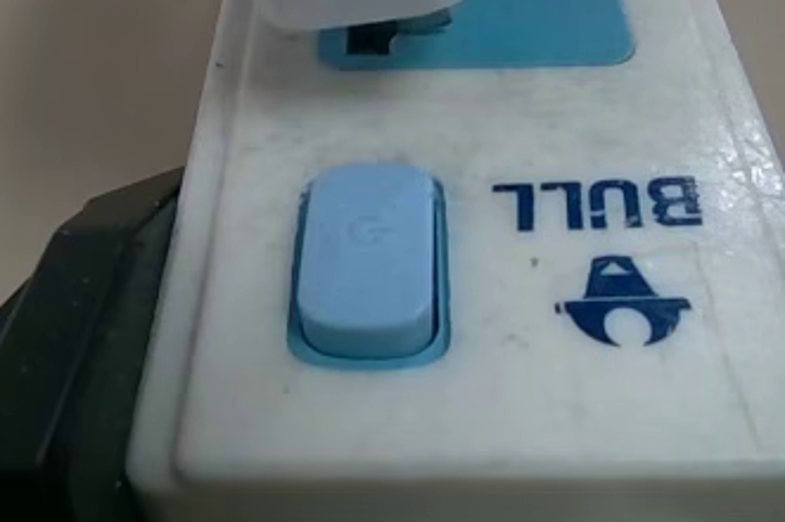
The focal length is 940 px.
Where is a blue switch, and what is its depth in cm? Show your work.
Location: (368, 276)
Endpoints: (297, 265), (442, 265)
Size in pixels = 442 - 297 = 145 px
Real size ≈ 1.1 cm
Depth = focal length × real size / size in pixels = 940 × 1.1 / 145 = 7.1 cm
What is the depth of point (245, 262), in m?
0.078
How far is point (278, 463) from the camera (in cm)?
6.6
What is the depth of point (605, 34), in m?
0.098
